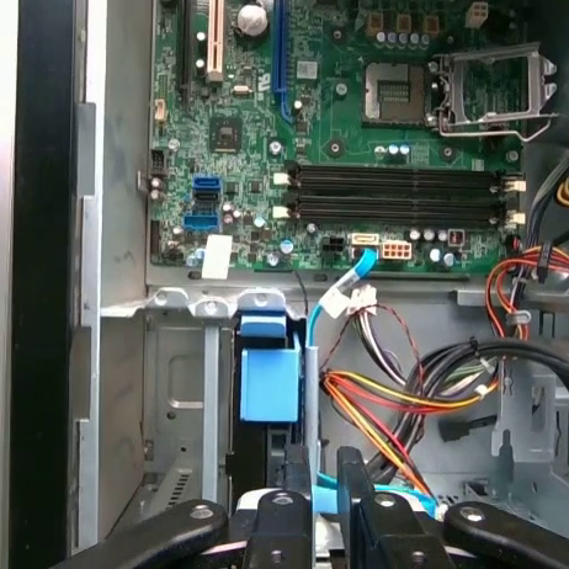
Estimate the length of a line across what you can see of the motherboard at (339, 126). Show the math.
True size ≈ 23.6 cm
Endpoints: (153, 126), (525, 126)
Apparent size = 525 − 153 = 372 px
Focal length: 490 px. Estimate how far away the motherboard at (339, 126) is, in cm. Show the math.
Distance from the camera = focal length × true size ÷ apparent size = 490 × 23.6 ÷ 372 = 31.1 cm
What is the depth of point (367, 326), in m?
0.31
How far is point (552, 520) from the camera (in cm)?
28.1
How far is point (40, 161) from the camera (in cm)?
15.7
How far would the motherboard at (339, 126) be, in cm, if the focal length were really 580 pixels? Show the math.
Distance from the camera = focal length × true size ÷ apparent size = 580 × 23.6 ÷ 372 = 36.8 cm
